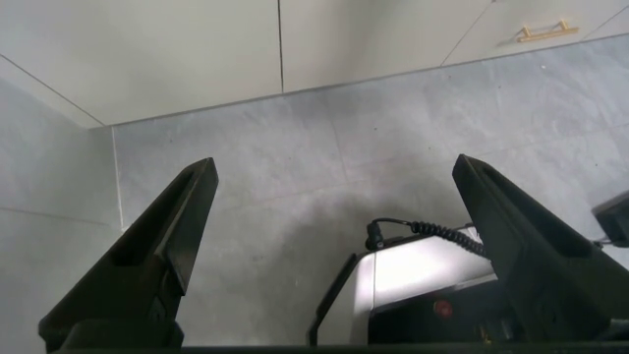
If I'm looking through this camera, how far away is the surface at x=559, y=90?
I'd estimate 37.2 in.
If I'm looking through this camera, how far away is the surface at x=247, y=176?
I'd estimate 32.7 in.
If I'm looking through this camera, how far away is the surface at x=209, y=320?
I'd estimate 29.2 in.
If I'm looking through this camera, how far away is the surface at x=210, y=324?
I'd estimate 29.2 in.
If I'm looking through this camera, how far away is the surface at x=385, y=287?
I'd estimate 22.8 in.
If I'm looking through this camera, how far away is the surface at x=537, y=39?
I'd estimate 30.2 in.
